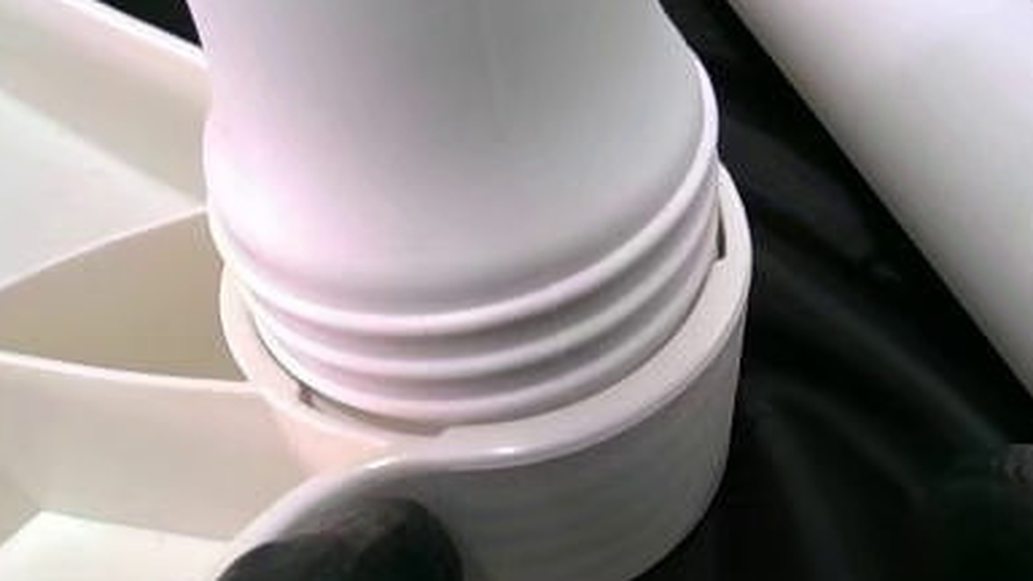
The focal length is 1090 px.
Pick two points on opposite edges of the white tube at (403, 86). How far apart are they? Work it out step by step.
Actual size ≈ 3.9 cm
Opposite edges: (207, 134), (667, 22)
Size in pixels = √((667 − 207)² + (134 − 22)²) = 473 px
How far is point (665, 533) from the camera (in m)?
0.115
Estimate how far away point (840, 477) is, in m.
0.131
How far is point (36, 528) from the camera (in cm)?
14.3
